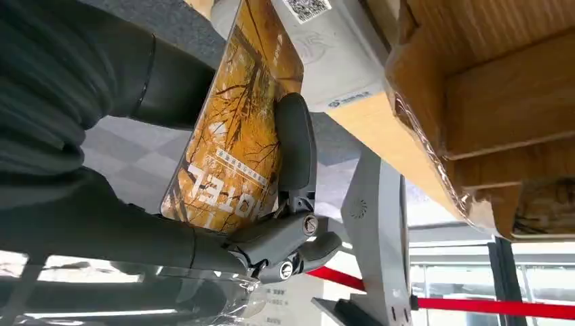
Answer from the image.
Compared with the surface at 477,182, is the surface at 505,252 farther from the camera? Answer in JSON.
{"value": true}
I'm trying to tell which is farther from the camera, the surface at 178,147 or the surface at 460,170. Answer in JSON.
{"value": "surface at 178,147"}
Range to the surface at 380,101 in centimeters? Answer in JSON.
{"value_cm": 29}
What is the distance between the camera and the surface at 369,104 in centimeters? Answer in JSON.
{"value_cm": 30}
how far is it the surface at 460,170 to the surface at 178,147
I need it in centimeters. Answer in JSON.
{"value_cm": 226}
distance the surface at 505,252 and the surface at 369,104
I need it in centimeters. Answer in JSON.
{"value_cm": 352}
